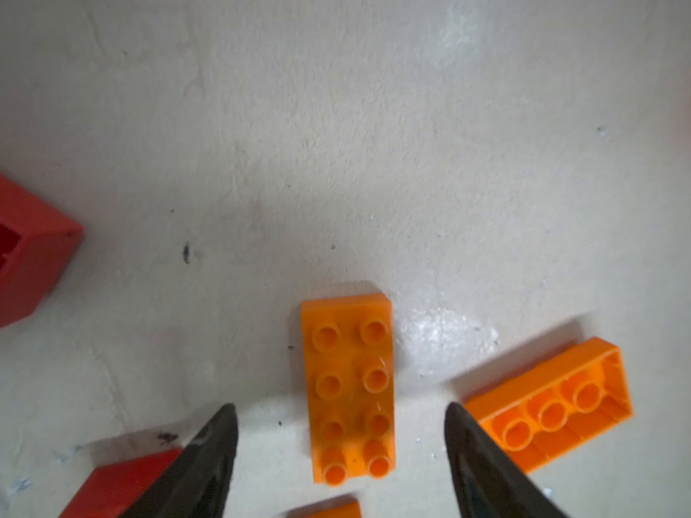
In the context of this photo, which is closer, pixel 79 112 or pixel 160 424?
pixel 79 112

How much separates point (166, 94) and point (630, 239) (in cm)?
18.3

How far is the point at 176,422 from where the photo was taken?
107 mm

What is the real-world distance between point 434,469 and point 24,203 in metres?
0.17

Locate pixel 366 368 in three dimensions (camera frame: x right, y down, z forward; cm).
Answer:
(0.7, 3.5, 10.2)

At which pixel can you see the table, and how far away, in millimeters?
(391,157), 102 millimeters

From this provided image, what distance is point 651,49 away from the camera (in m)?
0.11

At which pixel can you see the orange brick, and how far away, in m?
(348, 390), 0.105 m

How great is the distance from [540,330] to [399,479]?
8.5 centimetres

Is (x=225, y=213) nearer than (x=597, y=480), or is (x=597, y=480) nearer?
(x=225, y=213)

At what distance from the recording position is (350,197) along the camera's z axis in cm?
10.2

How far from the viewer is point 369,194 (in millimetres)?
103

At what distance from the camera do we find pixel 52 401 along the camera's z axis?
0.325 feet

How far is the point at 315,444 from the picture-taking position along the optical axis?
107mm

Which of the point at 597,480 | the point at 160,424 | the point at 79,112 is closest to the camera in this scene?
the point at 79,112

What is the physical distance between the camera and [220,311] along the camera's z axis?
4.04 inches

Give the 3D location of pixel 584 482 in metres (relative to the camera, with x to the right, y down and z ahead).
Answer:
(0.115, 0.100, 0.145)

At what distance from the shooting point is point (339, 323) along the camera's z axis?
0.10m

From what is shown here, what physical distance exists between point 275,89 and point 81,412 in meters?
0.12
